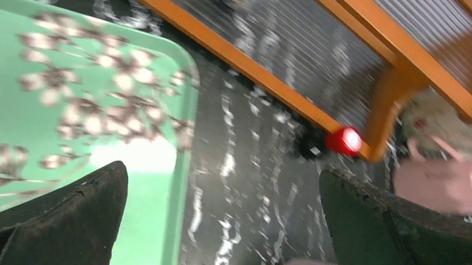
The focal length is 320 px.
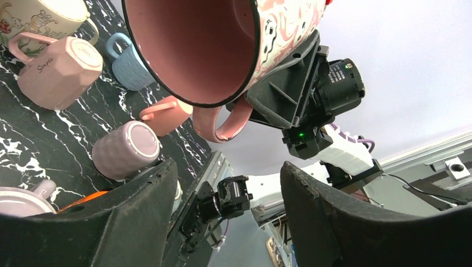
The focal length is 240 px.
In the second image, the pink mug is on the left.
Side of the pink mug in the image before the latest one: right.
